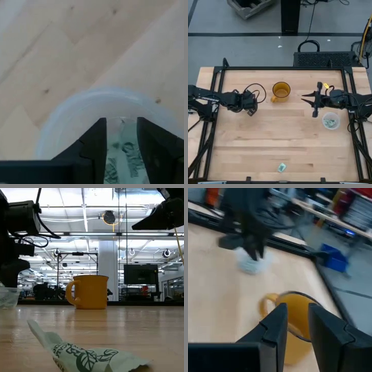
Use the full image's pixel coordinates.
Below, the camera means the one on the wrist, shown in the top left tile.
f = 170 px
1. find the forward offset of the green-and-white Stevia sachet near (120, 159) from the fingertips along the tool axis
around 2.1 cm
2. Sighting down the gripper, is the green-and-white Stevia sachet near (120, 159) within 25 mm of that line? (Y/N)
N
